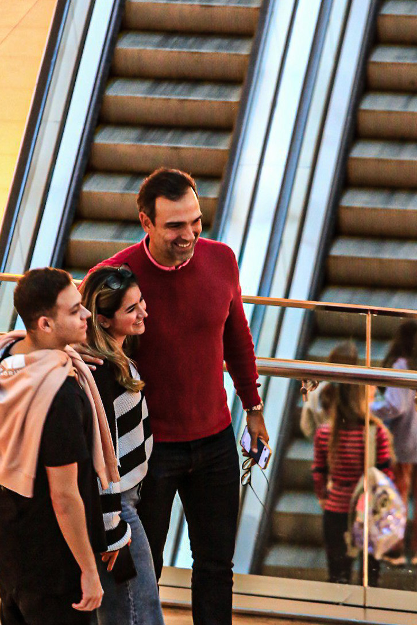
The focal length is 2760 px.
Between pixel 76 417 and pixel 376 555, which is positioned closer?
pixel 76 417

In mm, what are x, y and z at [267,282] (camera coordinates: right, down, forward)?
(371, -190, 17246)

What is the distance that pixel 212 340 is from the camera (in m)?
8.54

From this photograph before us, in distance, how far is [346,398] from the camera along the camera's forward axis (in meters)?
10.8

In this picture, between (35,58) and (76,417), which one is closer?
(76,417)

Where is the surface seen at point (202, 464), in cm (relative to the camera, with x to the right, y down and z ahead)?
(-2, 48, 870)

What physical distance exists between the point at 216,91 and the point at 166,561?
7.51 meters

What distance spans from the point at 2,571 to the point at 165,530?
1.53 meters

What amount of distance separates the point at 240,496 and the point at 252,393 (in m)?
2.37

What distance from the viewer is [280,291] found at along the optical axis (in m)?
17.3

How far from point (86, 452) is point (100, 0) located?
44.0 ft

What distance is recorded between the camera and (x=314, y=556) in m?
10.9

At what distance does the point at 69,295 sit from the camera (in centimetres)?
699

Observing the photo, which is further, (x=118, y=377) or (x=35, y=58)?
(x=35, y=58)

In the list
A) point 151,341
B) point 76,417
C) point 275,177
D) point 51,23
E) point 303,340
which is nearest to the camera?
point 76,417

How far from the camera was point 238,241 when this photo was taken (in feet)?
57.2

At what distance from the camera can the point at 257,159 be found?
18.0 metres

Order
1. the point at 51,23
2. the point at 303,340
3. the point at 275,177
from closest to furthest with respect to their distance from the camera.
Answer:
the point at 303,340, the point at 275,177, the point at 51,23

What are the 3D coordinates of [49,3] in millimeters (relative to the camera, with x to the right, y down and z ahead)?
(-1475, -2857, 25616)

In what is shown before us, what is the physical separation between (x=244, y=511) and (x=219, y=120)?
28.3ft

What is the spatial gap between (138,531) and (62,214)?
10.5 metres

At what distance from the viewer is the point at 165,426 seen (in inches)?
336

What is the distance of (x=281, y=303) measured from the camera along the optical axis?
10859 mm
